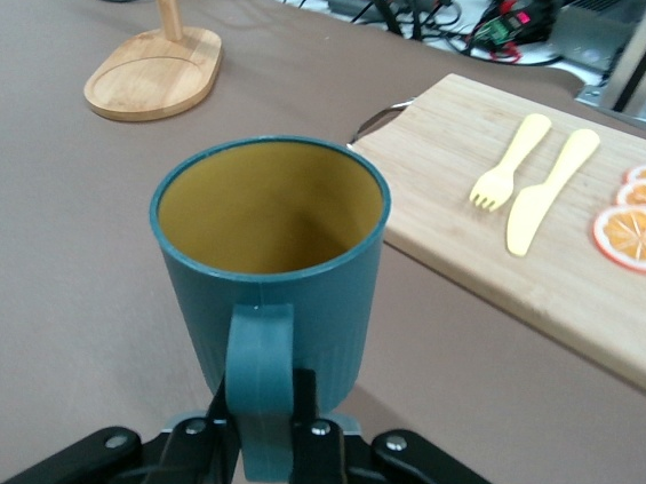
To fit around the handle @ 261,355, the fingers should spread 1.8 cm.
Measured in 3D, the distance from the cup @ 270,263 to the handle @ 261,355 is 9.3 cm.
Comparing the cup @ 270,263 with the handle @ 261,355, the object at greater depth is the cup.
